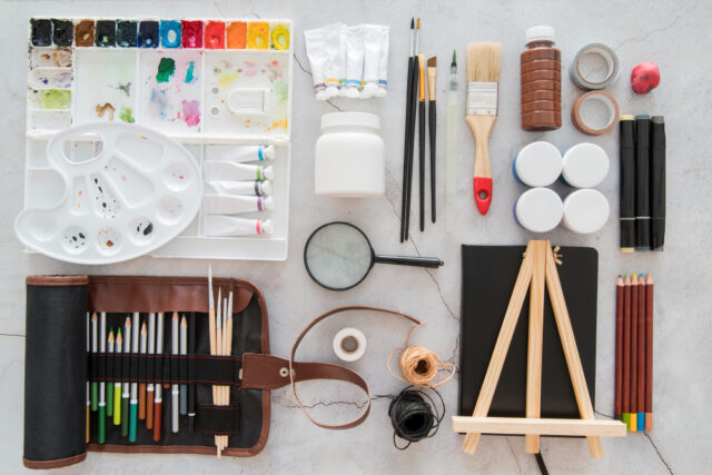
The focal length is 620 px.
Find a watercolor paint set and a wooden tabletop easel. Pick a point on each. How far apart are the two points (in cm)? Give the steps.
Watercolor paint set: at (178, 105), depth ≈ 69.5 cm
Wooden tabletop easel: at (533, 423), depth ≈ 66.3 cm
Gap across the image ≈ 51.8 cm
Depth gap = 69.5 - 66.3 = 3.2 cm
Distance = √(gap across the image² + depth gap²) = √(51.8² + 3.2²) = 51.9 cm
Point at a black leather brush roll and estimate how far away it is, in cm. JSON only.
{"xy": [55, 370], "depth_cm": 65.5}
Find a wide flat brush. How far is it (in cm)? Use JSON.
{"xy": [483, 111], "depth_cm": 68.8}
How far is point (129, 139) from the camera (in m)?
0.684
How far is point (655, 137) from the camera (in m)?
0.689
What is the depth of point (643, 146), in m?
0.689
